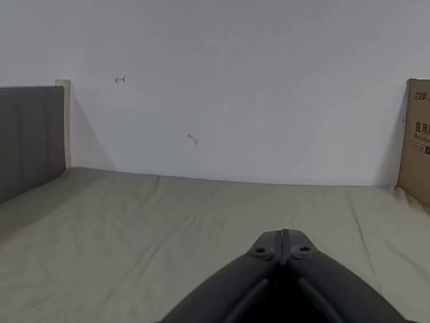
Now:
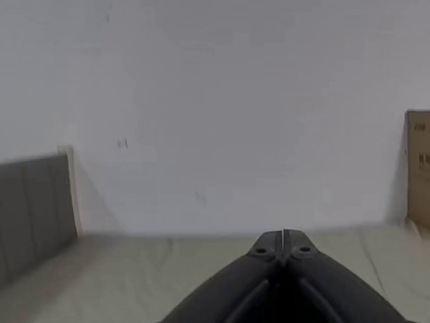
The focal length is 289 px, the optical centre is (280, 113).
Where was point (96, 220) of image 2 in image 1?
[86, 154]
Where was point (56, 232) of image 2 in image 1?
[45, 162]
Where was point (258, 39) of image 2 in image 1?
out of view
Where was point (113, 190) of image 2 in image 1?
[106, 125]
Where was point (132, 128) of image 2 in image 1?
[132, 64]
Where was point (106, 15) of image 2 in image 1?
out of view
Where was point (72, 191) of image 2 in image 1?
[66, 124]
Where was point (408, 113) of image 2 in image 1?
[411, 81]
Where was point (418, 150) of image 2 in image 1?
[416, 119]
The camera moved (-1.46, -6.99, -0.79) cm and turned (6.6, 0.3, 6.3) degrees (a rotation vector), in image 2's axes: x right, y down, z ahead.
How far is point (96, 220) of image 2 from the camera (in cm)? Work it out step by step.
In image 1: (86, 154)
Lens distortion: too large to triangulate
Estimated depth ≈ 106.7 cm
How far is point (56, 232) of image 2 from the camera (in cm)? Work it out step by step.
In image 1: (45, 162)
Lens distortion: too large to triangulate
Estimated depth ≈ 83.6 cm
